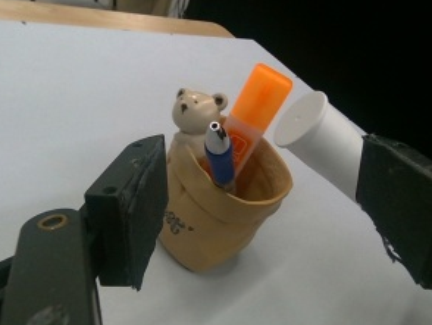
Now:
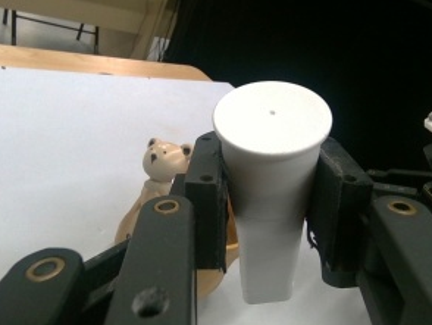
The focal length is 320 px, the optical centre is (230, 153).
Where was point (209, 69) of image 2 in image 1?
[232, 26]
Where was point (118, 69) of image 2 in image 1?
[139, 26]
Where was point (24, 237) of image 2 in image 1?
[54, 191]
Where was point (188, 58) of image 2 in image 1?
[210, 15]
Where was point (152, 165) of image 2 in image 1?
[182, 115]
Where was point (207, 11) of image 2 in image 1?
out of view
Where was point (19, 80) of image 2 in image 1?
[40, 35]
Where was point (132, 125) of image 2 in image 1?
[157, 82]
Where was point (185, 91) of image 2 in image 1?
[209, 48]
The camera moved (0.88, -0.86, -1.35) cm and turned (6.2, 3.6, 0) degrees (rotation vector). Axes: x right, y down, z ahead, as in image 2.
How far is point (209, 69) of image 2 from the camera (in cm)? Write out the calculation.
In image 1: (232, 26)
Lens distortion: small
Corrected for the turn = (232, 26) rotated by (-6.2, -3.6, 0) degrees = (212, 64)
Disparity in y = 64 - 69 = -5 px, too small to triangulate
Depth by eye: about 145.9 cm
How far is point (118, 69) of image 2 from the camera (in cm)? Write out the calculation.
In image 1: (139, 26)
Lens distortion: small
Corrected for the turn = (139, 26) rotated by (-6.2, -3.6, 0) degrees = (121, 63)
Disparity in y = 63 - 69 = -6 px, too small to triangulate
Depth by eye: about 53.1 cm
